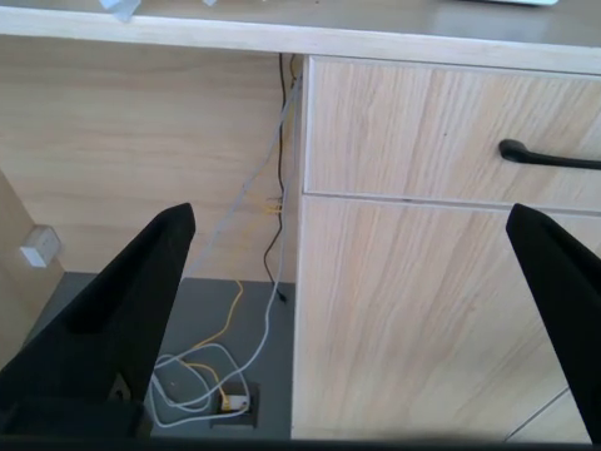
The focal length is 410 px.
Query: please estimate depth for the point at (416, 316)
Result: 0.518 meters
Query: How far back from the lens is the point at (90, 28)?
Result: 0.295 meters
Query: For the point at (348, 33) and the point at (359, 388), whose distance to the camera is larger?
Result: the point at (359, 388)
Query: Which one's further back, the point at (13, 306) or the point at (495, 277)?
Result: the point at (13, 306)
